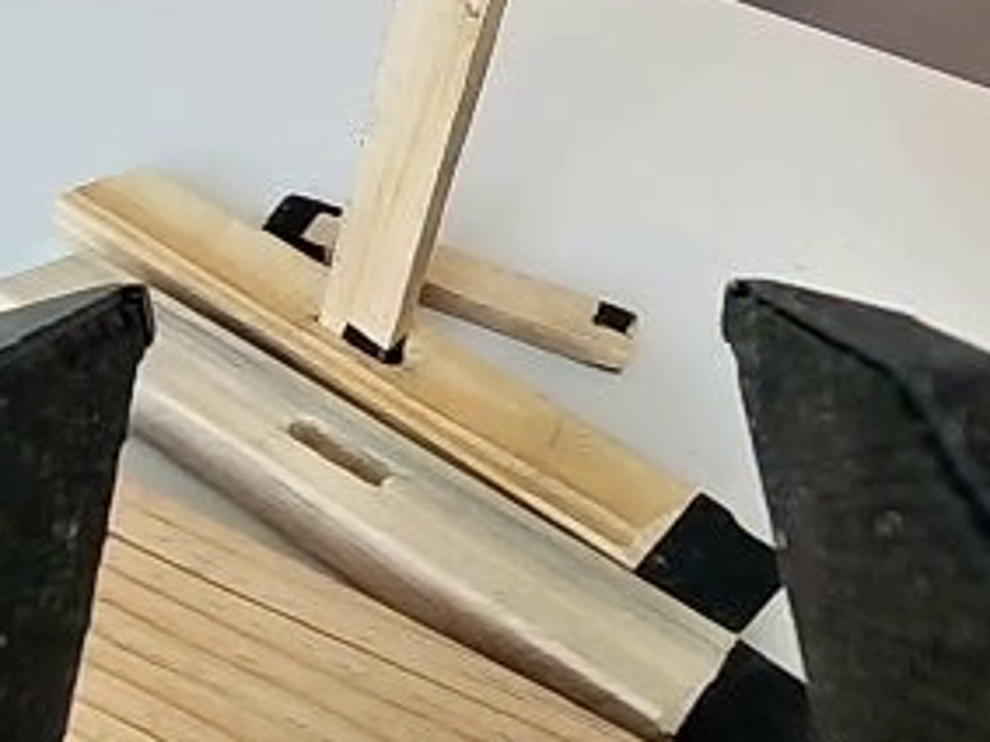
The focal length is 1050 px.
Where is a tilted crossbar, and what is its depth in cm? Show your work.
Pixel: (407, 148)
Edge pixels: (366, 140), (457, 163)
Apparent span = √((457 - 366)² + (163 - 140)²) = 94 px
Real span ≈ 2.5 cm
Distance = focal length × real span / apparent span = 1050 × 2.5 / 94 = 27.9 cm
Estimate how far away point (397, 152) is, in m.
0.267
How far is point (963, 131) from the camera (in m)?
0.557
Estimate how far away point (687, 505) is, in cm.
27.3
